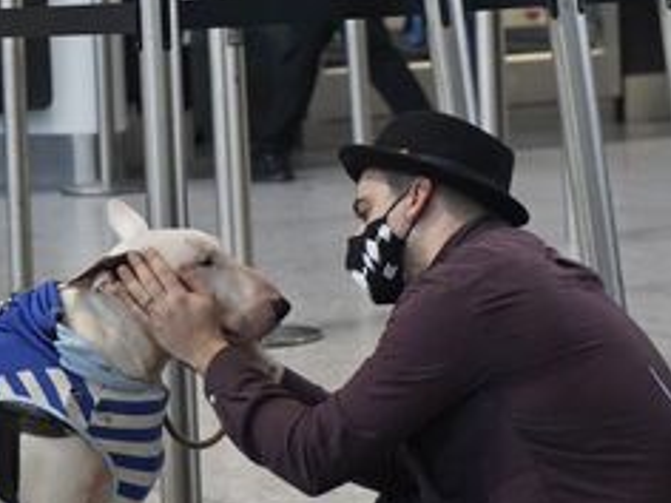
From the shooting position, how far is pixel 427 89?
13.8 meters

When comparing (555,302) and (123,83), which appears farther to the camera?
(123,83)

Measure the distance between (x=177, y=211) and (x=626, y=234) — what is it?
203 inches

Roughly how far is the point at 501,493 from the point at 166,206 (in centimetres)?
95

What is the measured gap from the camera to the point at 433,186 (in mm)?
4330

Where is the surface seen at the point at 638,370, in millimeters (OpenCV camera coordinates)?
(417, 164, 4232)

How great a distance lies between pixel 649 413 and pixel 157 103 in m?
1.07

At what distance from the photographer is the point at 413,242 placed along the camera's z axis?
433 cm

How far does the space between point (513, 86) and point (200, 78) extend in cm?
218

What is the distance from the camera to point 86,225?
418 inches

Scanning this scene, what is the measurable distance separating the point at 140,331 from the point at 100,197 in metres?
7.46

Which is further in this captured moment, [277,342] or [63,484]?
[277,342]

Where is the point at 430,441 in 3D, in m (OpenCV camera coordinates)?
(0.13, 0.27, 4.29)

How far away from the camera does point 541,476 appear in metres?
4.17

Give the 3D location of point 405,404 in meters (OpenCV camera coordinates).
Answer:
(0.09, 0.21, 4.17)

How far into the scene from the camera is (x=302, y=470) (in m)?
4.19

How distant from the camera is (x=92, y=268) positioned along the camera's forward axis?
172 inches

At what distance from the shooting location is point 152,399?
438 centimetres

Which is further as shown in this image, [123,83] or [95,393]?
[123,83]

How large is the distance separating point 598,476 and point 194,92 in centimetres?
891

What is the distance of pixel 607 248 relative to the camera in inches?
248

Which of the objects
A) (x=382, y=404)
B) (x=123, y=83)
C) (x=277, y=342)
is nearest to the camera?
(x=382, y=404)

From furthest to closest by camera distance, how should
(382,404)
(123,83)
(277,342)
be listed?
(123,83)
(277,342)
(382,404)
